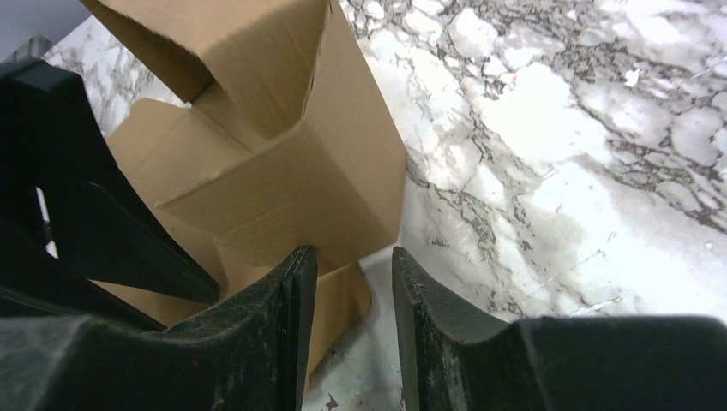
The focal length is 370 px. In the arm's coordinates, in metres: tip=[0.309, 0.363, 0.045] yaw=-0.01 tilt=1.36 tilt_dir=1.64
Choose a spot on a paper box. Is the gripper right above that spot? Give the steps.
Paper box: pixel (255, 59)
Spot straight below the gripper: (352, 254)
Error right in the image ≈ 0.001 m
Error up in the image ≈ 0.033 m
Image right, in the arm's axes = (cos(yaw), sin(yaw)) = (cos(-0.01), sin(-0.01)) = (1.000, -0.010)
Image up, in the arm's axes = (-sin(yaw), cos(yaw)) = (0.010, 1.000)
Move = error right × image right + error up × image up = 0.001 × (1.000, -0.010) + 0.033 × (0.010, 1.000) = (0.001, 0.033) m
Goal = tip + move = (0.309, 0.363) + (0.001, 0.033) = (0.310, 0.396) m
Length of the move = √(0.001² + 0.033²) = 0.033 m
Lined up (within 0.02 m)? 0.033 ≥ 0.02, so no
